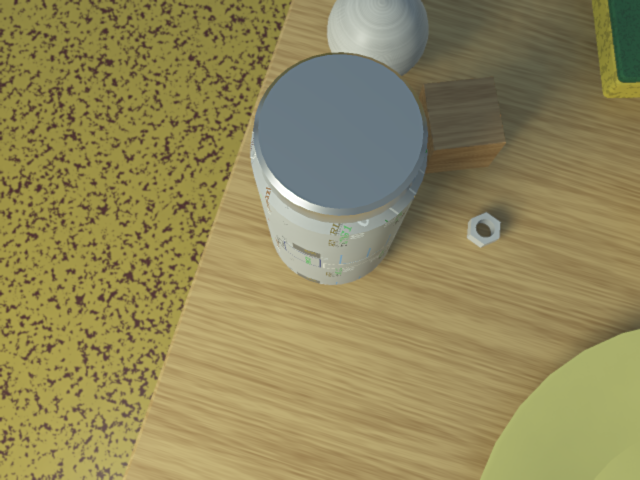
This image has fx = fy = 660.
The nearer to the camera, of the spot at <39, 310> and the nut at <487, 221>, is the nut at <487, 221>.
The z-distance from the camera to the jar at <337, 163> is 236 mm.
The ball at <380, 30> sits 346 mm from the camera.
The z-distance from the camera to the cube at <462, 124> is 350 mm.
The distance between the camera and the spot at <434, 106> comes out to 352 mm.
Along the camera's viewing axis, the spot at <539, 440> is 336 mm out.
